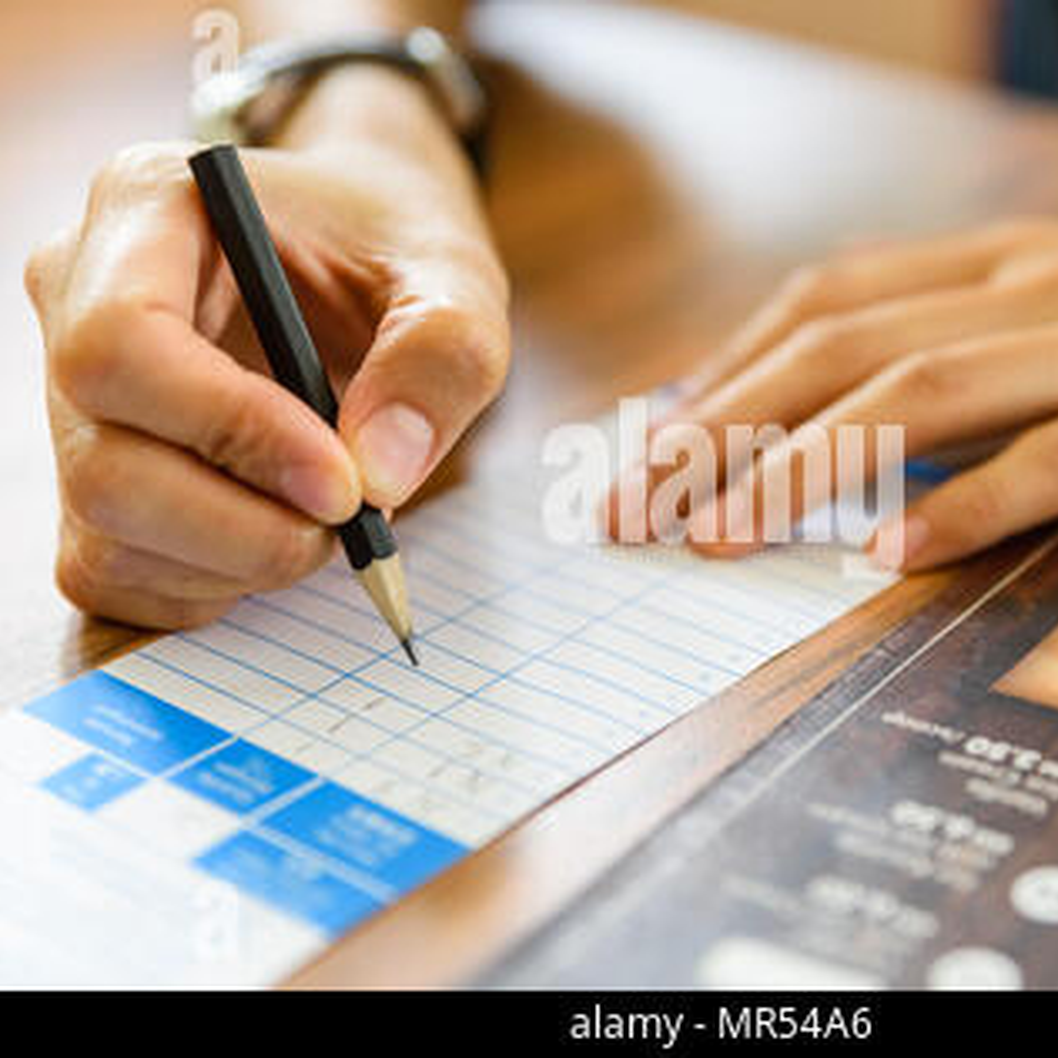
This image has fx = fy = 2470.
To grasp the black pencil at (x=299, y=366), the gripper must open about 7 millimetres.
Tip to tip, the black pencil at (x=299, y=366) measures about 90 millimetres.
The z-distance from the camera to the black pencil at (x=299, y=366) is 404 millimetres.
